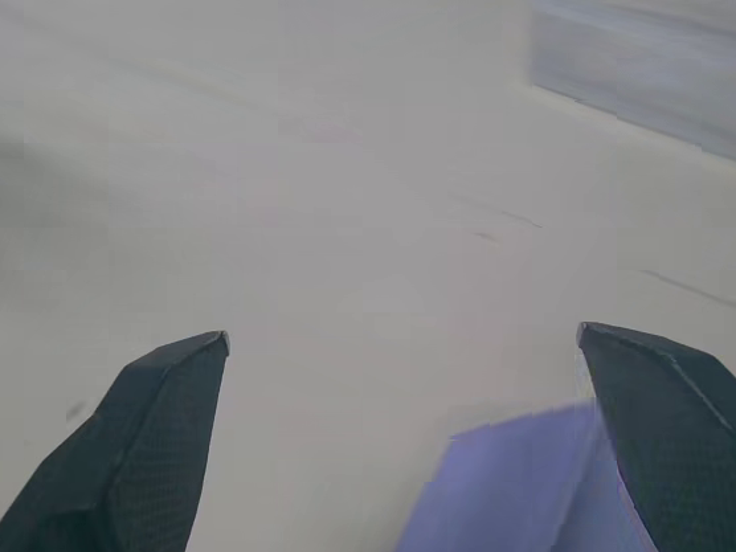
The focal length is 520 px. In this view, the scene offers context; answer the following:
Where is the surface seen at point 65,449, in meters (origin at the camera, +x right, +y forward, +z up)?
(-0.037, 0.062, -0.021)

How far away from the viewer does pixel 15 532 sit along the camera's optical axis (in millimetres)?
54

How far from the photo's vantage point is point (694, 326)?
0.228 metres

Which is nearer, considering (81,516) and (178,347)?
(81,516)

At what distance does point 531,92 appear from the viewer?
336mm

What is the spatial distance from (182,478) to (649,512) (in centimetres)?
7.0

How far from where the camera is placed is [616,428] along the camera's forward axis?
8.9 cm

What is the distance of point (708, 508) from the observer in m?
0.067

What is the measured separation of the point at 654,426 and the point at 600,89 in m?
0.312

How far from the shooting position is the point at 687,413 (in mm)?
69

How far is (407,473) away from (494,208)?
0.500 feet

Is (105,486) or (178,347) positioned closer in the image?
(105,486)

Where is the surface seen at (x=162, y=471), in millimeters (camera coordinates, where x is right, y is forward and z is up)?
(-28, 69, -26)

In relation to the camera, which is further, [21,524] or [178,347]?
[178,347]

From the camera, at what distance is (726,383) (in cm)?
7.0

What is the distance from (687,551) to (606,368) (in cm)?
3.2

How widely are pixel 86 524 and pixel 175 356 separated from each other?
2.8 cm

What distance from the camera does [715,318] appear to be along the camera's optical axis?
0.756 ft

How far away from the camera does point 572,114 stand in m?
0.322

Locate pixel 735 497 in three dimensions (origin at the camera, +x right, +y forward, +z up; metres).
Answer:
(0.045, 0.063, -0.027)
